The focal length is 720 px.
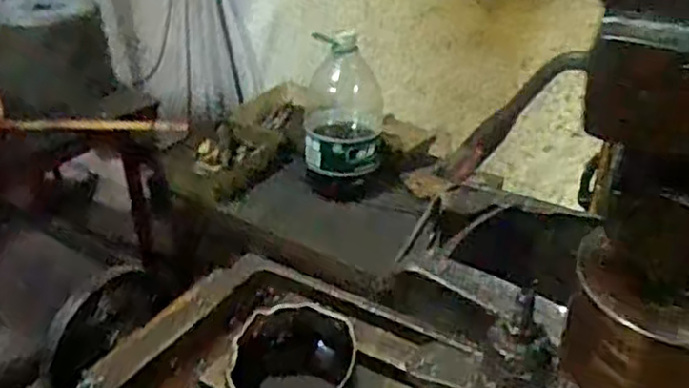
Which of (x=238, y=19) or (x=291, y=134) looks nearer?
(x=291, y=134)

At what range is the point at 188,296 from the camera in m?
0.72

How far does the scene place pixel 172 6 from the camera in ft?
7.16

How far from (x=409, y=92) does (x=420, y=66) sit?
0.09 m

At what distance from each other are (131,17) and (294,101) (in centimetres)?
56.8

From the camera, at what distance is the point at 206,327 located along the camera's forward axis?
70.4cm

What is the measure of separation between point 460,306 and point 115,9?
1731 millimetres

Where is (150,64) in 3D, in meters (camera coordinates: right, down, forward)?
(-0.600, -0.402, 2.246)

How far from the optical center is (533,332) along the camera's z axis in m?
0.51

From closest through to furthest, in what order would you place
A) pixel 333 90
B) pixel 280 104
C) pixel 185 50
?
pixel 333 90 → pixel 280 104 → pixel 185 50

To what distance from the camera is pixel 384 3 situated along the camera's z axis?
188.3cm

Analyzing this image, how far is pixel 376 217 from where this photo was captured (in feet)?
5.69

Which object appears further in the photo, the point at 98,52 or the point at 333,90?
the point at 98,52

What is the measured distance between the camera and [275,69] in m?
2.25

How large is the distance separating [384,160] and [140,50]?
3.220 ft

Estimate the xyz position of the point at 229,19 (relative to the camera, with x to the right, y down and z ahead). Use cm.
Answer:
(-34.9, -53.0, 219.3)

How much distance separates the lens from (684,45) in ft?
1.01

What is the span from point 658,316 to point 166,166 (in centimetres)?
147.2

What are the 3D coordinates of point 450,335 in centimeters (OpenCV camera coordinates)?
(10.0, 13.2, 67.0)

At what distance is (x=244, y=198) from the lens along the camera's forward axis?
1.74m

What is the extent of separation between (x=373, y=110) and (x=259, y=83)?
79.7 centimetres

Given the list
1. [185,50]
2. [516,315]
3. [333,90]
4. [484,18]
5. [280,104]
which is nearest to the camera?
[516,315]

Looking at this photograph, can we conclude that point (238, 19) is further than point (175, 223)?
Yes
